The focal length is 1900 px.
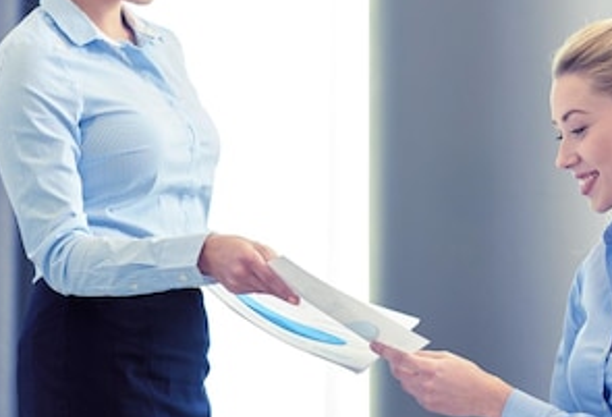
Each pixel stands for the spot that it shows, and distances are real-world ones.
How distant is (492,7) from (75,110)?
1.20 metres

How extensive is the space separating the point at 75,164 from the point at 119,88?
15 centimetres

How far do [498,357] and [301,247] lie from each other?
897 mm

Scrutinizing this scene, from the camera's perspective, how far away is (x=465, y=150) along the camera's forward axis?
12.4ft

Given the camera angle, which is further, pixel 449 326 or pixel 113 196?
pixel 449 326

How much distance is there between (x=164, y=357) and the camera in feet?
9.18

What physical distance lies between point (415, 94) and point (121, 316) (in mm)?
1218

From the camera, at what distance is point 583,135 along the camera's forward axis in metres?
2.95

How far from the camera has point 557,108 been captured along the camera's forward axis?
2.99 metres

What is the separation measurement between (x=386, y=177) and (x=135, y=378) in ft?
3.95

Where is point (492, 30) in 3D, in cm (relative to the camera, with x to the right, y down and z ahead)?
(37, -36, 379)

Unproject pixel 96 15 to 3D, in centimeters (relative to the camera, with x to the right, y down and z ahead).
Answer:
(-33, -31, 301)

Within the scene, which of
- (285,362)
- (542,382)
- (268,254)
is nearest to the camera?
(268,254)

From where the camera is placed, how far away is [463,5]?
150 inches

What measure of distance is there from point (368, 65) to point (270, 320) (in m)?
1.61

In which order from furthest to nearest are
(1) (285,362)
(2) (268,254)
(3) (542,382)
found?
1. (1) (285,362)
2. (3) (542,382)
3. (2) (268,254)

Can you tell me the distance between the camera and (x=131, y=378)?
276cm

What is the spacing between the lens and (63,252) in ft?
8.96

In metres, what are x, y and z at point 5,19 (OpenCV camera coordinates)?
(-0.79, -0.49, 4.97)

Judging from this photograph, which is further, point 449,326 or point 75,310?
point 449,326

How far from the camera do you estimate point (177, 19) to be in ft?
15.4

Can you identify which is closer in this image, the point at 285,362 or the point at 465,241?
the point at 465,241

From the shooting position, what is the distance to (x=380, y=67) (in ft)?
12.7
